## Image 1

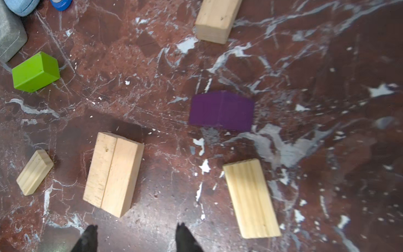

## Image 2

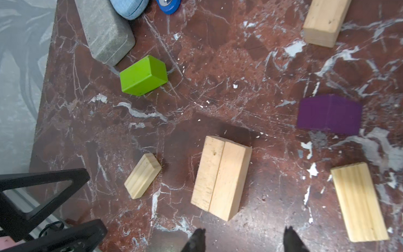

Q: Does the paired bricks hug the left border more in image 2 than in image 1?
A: no
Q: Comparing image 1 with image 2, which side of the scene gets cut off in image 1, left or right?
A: left
